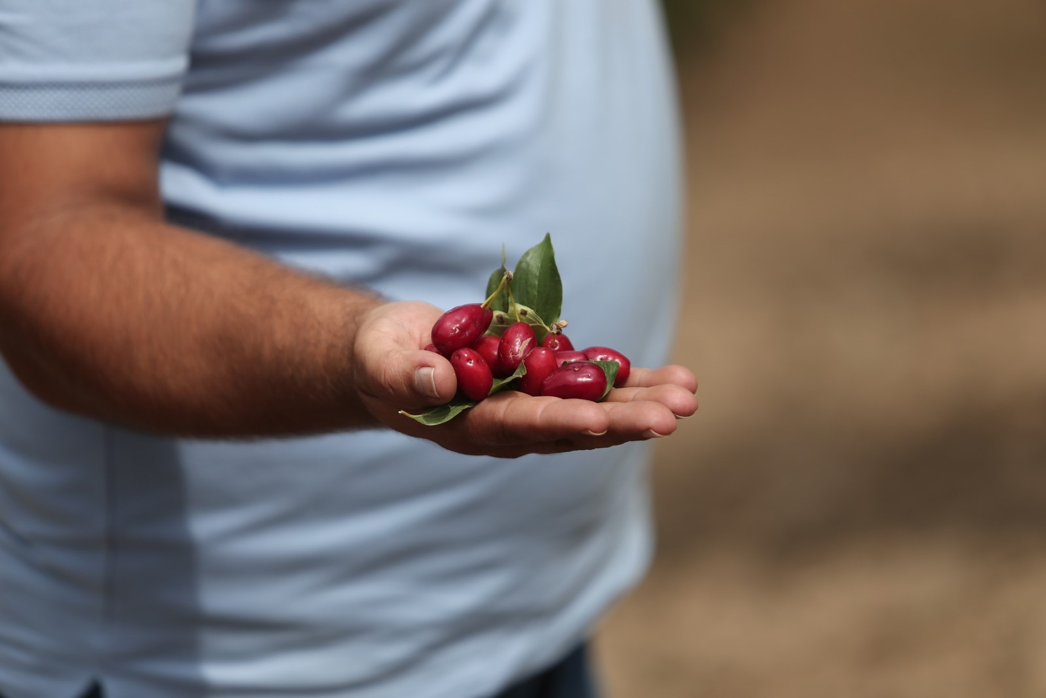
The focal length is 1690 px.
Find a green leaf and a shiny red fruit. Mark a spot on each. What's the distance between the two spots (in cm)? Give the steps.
Green leaf: pixel (539, 280), depth: about 83.9 cm
Shiny red fruit: pixel (576, 381), depth: about 77.3 cm
Gap across the image: about 5.1 cm
Depth gap = 83.9 - 77.3 = 6.6 cm
Distance = sqrt(gap across the image^2 + depth gap^2) = sqrt(5.1^2 + 6.6^2) = 8.3 cm
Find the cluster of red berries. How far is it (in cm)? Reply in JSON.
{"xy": [518, 350], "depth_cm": 79.8}
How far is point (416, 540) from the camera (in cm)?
104.2
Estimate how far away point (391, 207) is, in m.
0.997
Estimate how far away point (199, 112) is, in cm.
95.8
